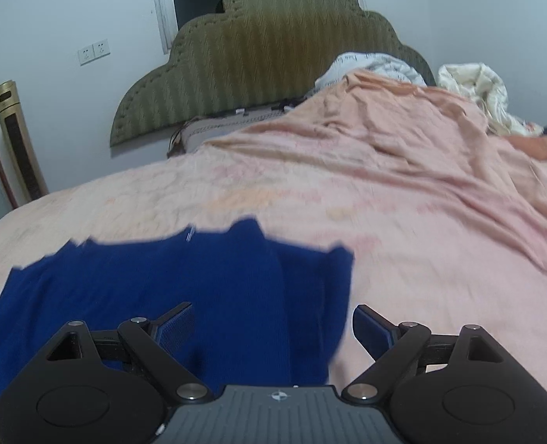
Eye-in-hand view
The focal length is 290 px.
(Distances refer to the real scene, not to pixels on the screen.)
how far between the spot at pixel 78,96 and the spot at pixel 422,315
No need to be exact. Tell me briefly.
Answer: My estimate is 164 cm.
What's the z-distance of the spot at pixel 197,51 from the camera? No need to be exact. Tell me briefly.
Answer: The camera is 124 cm from the spot at pixel 197,51.
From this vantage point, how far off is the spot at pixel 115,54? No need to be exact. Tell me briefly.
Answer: 114 cm from the camera.
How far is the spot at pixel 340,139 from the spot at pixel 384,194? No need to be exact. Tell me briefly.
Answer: approx 21 cm
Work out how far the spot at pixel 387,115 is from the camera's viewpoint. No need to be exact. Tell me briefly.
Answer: It's 57 cm away.
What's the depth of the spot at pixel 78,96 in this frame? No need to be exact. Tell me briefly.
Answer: 115 cm.
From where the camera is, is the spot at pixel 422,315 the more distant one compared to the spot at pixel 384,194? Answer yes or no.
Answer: no
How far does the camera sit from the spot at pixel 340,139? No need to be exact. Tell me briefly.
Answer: Approximately 53 cm.
